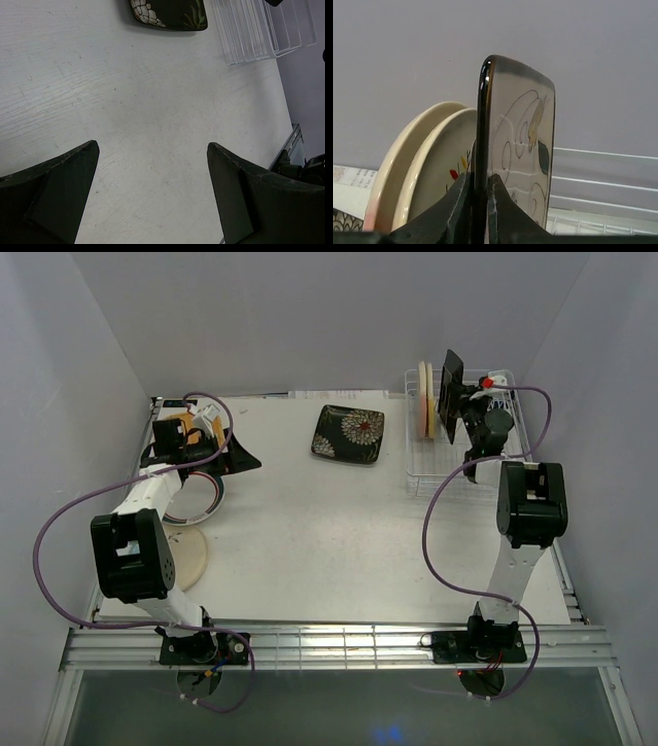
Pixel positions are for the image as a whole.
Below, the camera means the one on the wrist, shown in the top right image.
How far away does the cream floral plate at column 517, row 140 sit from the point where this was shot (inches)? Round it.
7 in
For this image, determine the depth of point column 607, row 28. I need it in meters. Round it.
0.29 m
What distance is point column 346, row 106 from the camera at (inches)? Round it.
17 in
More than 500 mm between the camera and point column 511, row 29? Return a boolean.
false
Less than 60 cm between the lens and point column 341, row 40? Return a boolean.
true
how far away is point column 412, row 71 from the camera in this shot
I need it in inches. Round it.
15 in
